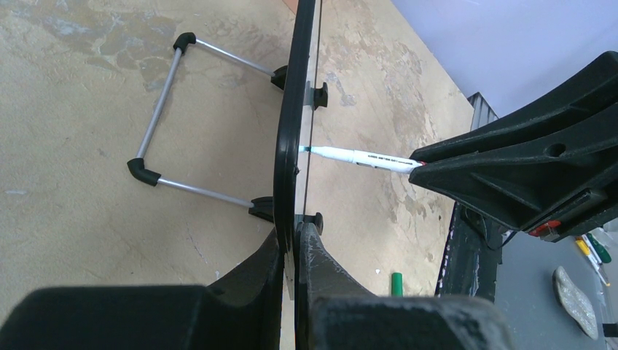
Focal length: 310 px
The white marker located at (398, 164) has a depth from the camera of 8.3 in.
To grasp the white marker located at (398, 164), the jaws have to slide right.
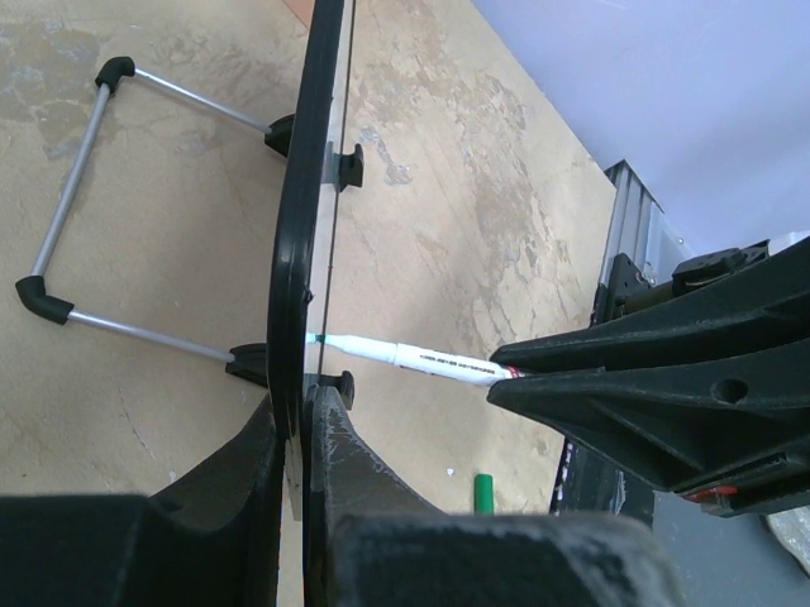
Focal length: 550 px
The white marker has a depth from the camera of 8.5 in.
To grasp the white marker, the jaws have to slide right.
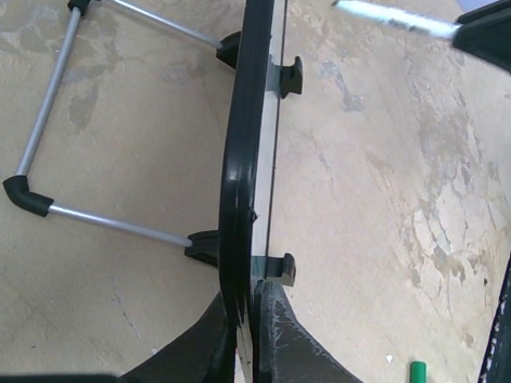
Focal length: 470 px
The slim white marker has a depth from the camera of 10.6 in.
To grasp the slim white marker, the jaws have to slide right.
